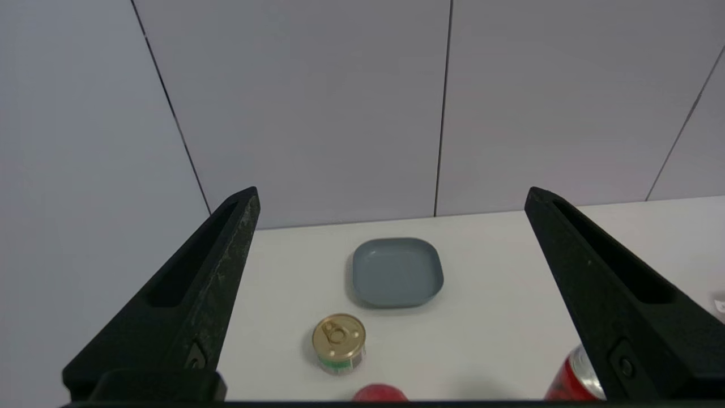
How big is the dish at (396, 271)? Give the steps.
Actual size: about 13.7 cm
Opposite edges: (350, 275), (442, 270)
Apparent size = sqrt((442 - 350)^2 + (275 - 270)^2) = 92 px
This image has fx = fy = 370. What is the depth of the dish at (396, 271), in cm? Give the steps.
Distance = focal length * actual size / apparent size = 370 * 13.7 / 92 = 55.1 cm
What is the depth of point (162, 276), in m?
0.082
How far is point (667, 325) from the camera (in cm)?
6.9
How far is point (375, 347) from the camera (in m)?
0.466
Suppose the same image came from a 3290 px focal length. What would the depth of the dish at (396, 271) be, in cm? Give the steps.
Distance = focal length * actual size / apparent size = 3290 * 13.7 / 92 = 489.9 cm
